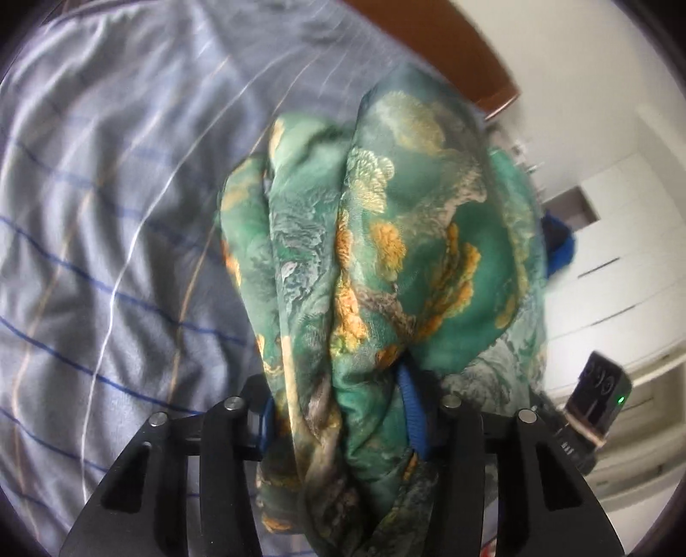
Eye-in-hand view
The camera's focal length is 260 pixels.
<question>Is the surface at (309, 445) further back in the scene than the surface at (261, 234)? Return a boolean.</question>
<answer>false</answer>
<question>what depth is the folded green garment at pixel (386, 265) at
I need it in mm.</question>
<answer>82</answer>
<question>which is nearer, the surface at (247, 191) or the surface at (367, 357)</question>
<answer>surface at (367, 357)</answer>
